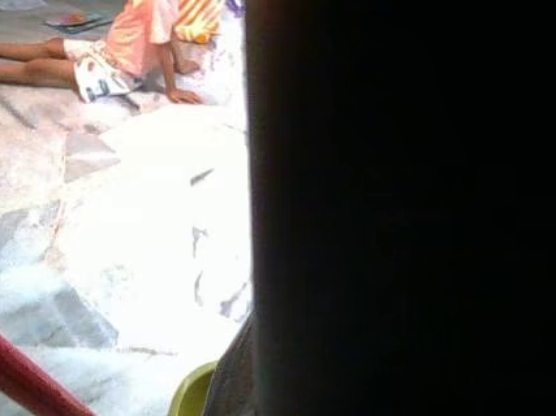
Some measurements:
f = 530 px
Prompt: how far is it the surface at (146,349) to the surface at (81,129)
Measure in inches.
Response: 29.0

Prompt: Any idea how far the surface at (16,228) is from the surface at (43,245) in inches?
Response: 3.3

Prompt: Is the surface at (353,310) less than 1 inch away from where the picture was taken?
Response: no

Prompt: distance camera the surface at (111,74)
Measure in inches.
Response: 62.3

